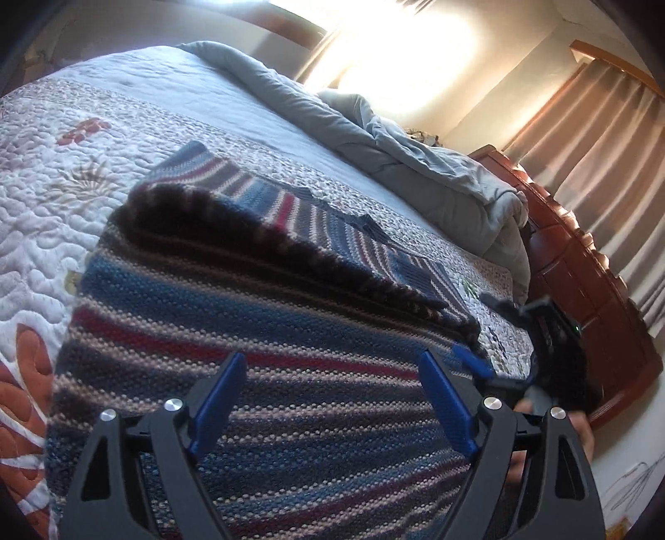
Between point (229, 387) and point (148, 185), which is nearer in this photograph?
point (229, 387)

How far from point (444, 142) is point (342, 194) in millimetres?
1843

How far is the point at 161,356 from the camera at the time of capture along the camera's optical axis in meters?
0.110

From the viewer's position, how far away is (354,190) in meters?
0.564

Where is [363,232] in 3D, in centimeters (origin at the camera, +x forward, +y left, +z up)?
(40.2, -5.0, 8.1)

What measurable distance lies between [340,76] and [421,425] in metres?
1.763

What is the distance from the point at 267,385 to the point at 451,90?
2305mm

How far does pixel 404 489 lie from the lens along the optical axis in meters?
0.135

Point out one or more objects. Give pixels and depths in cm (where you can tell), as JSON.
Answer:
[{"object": "navy collar", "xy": [366, 224], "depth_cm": 42.8}, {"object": "striped sweater", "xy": [258, 353], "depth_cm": 15.2}, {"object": "quilted bedspread", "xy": [46, 216]}]

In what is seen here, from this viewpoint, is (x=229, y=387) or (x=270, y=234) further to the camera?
(x=270, y=234)

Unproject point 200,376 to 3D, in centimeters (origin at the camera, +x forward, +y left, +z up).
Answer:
(11.9, 7.1, -5.1)

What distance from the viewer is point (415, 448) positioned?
16.5cm

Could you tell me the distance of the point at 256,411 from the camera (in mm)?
125

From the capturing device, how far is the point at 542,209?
96.1cm

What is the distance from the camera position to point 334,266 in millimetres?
234

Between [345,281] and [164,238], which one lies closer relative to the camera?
[164,238]

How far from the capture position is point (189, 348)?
12.4 centimetres

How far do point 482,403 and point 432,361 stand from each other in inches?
1.38
